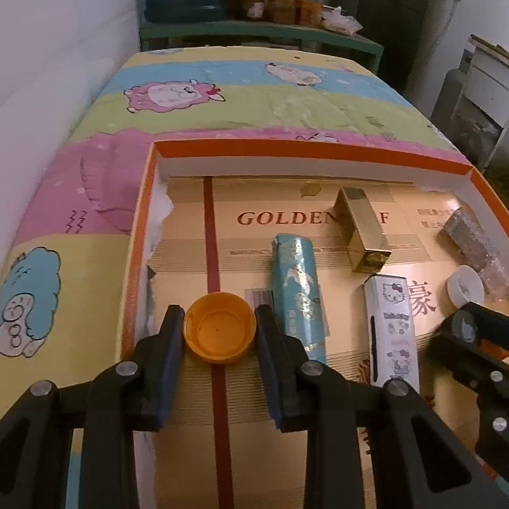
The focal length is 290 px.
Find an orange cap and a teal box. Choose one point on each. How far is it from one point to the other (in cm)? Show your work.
Orange cap: at (219, 329), depth ≈ 11.9 cm
Teal box: at (297, 289), depth ≈ 12.8 cm
Difference in the image plane ≈ 3.9 cm
Depth difference = 12.8 − 11.9 = 0.9 cm
Distance = √(difference in the image plane² + depth difference²) = √(3.9² + 0.9²) = 4.0 cm
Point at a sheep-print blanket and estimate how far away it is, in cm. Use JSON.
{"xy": [224, 99], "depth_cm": 30.2}
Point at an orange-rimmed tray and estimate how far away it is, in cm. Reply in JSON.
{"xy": [318, 148], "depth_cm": 19.0}
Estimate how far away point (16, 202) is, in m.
0.182
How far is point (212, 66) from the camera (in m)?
0.389
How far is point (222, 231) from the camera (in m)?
0.170
